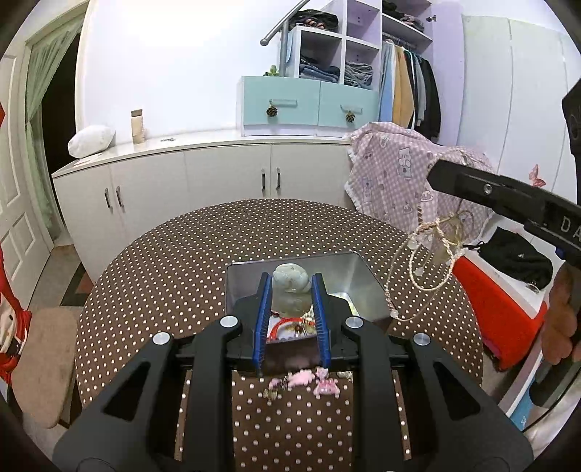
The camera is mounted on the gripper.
**Question:** Please report the distance between the lens and the spot at pixel [221, 90].
**Answer:** 109.4cm

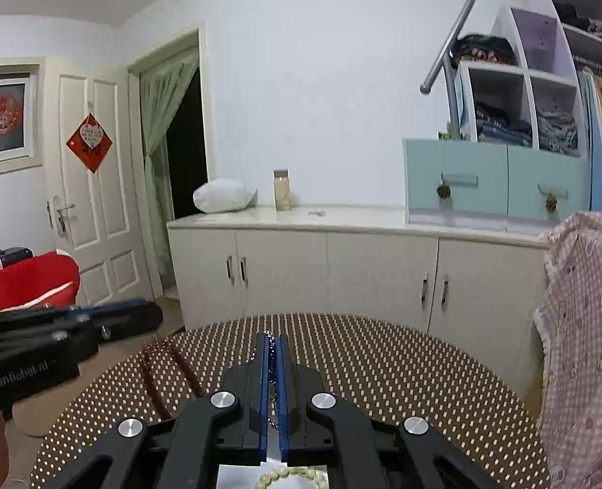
**Question:** Please report the distance between the lens and the spot at pixel [391, 40].
**Answer:** 111.5cm

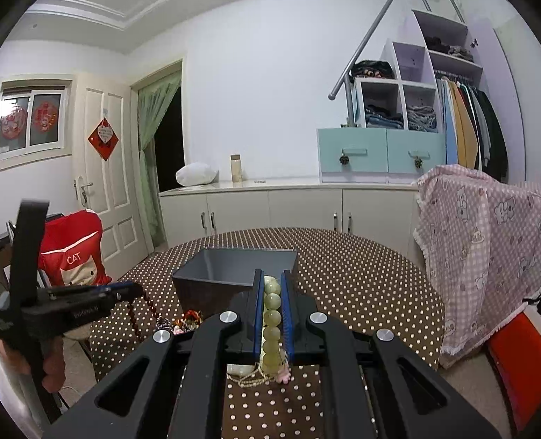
**Question:** Please report the distance between the lens and the spot at pixel [195, 178].
**Answer:** 149.0cm

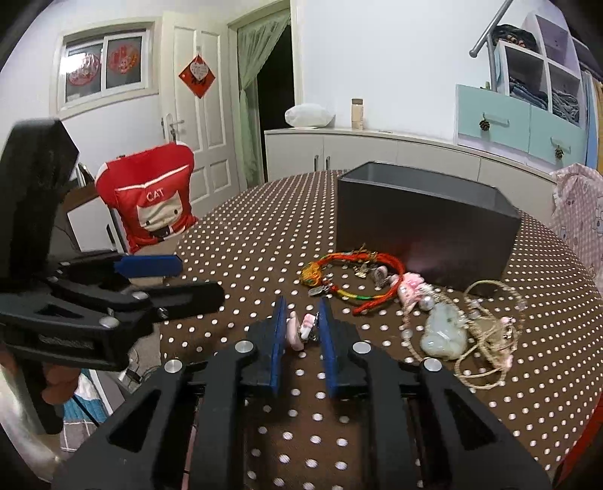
**Question:** Please report the distance between the lens and the spot at pixel [253, 423].
**Answer:** 8.1cm

